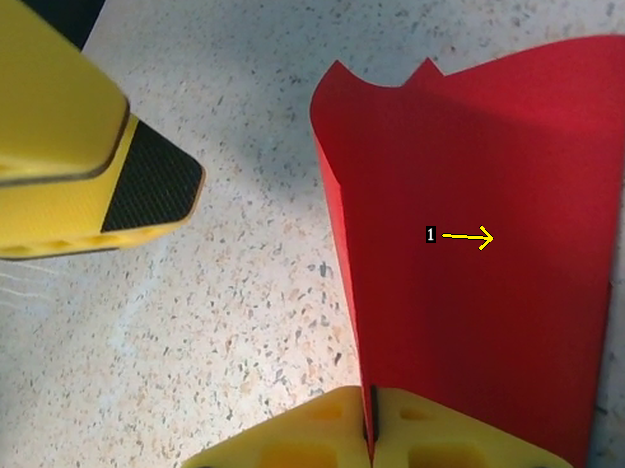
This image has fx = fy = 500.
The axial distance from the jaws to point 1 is 0.037 meters.
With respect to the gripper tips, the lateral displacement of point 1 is 0.028 meters right.
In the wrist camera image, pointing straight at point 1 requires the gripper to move up.
